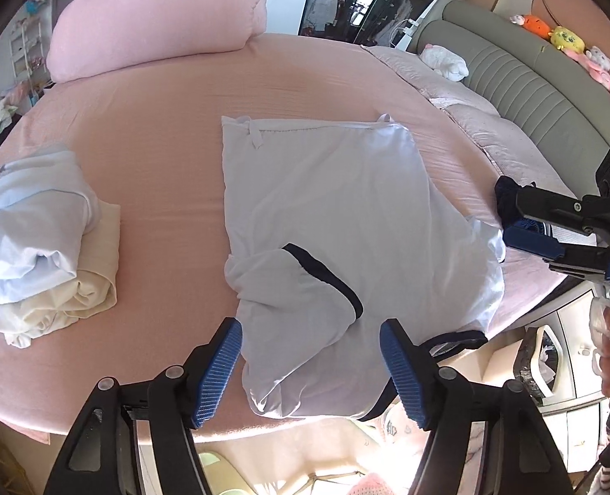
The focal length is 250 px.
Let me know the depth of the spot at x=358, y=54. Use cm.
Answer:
approximately 87.0 cm
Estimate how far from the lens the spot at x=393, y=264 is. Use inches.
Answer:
approximately 10.9 in
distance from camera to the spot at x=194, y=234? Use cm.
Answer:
approximately 25.7 cm
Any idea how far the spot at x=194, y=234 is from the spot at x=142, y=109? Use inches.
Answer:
approximately 14.1 in
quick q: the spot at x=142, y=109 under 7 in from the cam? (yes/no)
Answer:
no
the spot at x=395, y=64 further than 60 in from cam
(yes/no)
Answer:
no
